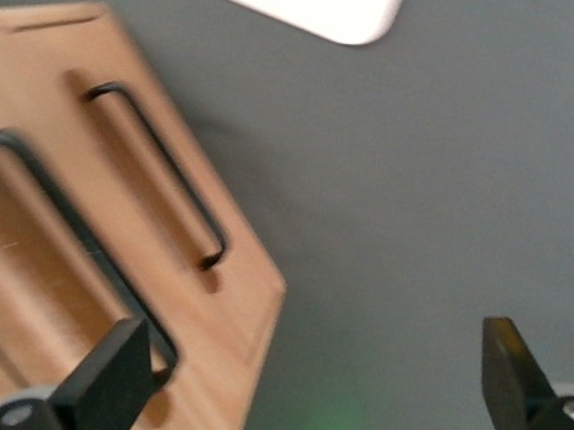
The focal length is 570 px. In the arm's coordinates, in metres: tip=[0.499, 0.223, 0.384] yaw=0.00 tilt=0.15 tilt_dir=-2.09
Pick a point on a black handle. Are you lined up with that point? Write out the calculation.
Black handle: pixel (8, 140)
Where the gripper would land: (368, 81)
Gap right in the picture ≈ -0.176 m
Gap up in the picture ≈ 0.017 m, ignoring height (the point only appears below the landing spot because of the viewpoint)
Picture right, in the arm's axes = (cos(yaw), sin(yaw)) = (cos(0.00), sin(0.00)) = (1.000, 0.000)
Picture up, in the arm's axes = (-sin(yaw), cos(yaw)) = (0.000, 1.000)
Move = gap right · picture right + gap up · picture up = -0.176 · (1.000, 0.000) + 0.017 · (0.000, 1.000) = (-0.176, 0.017) m
Target = tip + move = (0.499, 0.223) + (-0.176, 0.017) = (0.323, 0.240) m
Length of the move = √((-0.176)² + 0.017²) = 0.177 m
Lined up (within 0.02 m)? 0.177 ≥ 0.02, so no
